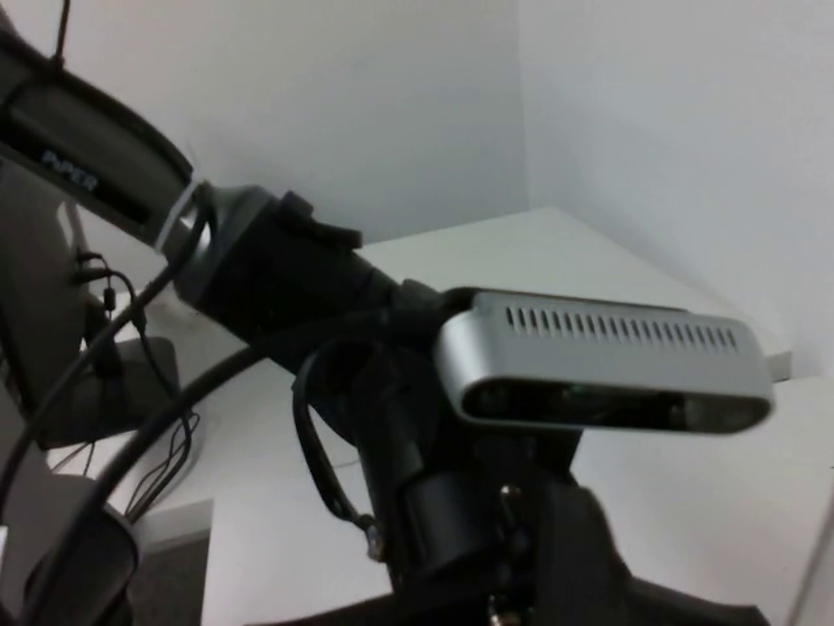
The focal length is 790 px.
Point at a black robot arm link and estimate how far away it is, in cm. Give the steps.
Pixel: (80, 150)
Edge pixels: (50, 182), (105, 93)
Apparent size = √((105 - 50)² + (182 - 93)²) = 105 px
Physical size ≈ 4.2 cm
Depth = focal length × physical size / apparent size = 790 × 4.2 / 105 = 31.6 cm
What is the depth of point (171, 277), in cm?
31.1
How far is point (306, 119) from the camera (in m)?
1.150
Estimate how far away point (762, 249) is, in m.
0.732
